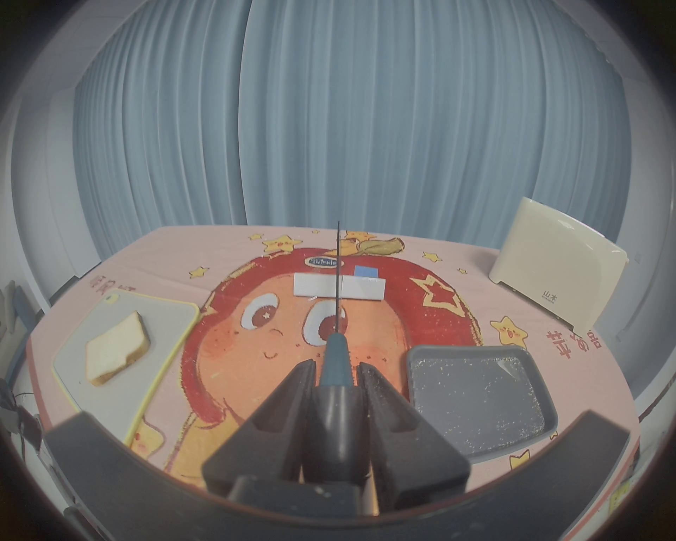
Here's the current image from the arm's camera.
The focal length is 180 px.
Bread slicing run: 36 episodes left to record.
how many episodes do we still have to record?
There are 36 episodes left to record.
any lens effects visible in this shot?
fisheye distortion with dark corners
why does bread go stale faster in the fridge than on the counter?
Cool temperatures make the starch in bread recrystallize faster, so it firms up sooner.
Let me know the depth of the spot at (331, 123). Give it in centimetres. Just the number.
67
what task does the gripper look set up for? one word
Cutting
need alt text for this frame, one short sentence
A gripper holds a thin blade over a table with bread, a tray and a toaster.
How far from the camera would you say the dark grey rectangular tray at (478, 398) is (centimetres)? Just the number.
11
